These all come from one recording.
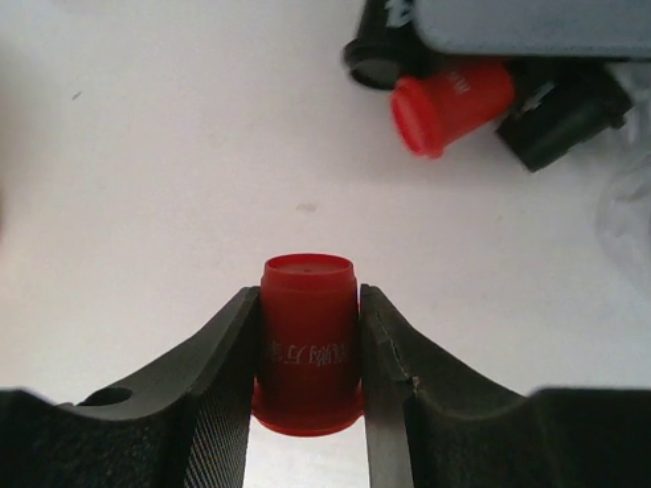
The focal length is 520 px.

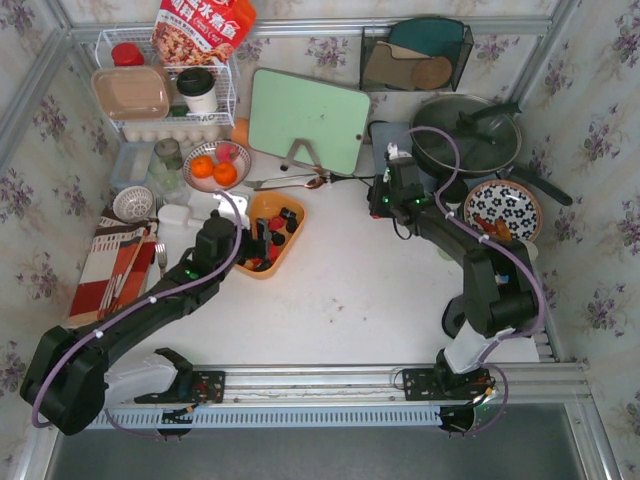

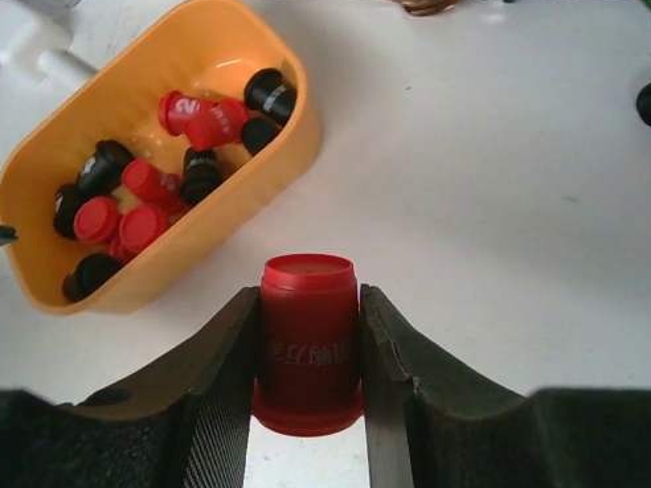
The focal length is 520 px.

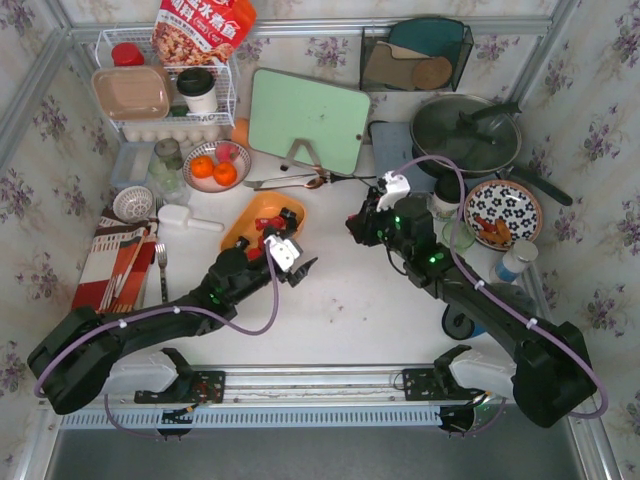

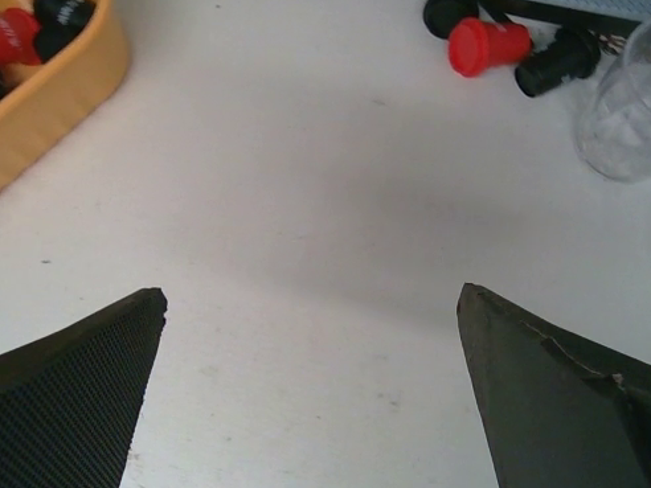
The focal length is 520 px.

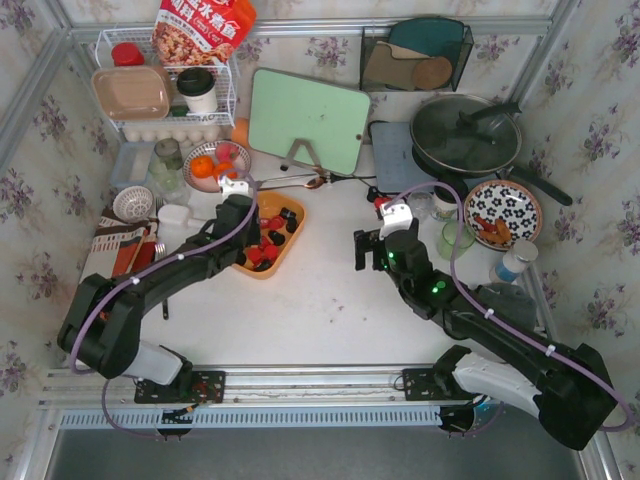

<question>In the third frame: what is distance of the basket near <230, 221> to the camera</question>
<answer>Approximately 36.4 centimetres</answer>
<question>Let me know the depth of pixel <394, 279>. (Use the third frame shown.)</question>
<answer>Approximately 33.5 centimetres</answer>
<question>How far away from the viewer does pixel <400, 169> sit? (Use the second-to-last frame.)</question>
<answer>Approximately 32.6 centimetres</answer>
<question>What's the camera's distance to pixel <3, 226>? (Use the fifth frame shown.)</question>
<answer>Approximately 31.8 centimetres</answer>
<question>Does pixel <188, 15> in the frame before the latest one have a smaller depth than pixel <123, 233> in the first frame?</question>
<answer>No</answer>
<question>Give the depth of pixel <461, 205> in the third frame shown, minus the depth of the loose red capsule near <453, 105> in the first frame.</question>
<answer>13.5 centimetres</answer>
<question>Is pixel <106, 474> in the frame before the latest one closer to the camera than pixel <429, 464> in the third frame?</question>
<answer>No</answer>
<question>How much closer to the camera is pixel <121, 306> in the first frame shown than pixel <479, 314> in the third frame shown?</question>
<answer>4.8 centimetres</answer>
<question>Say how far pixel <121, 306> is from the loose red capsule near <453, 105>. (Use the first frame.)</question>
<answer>Approximately 18.8 centimetres</answer>
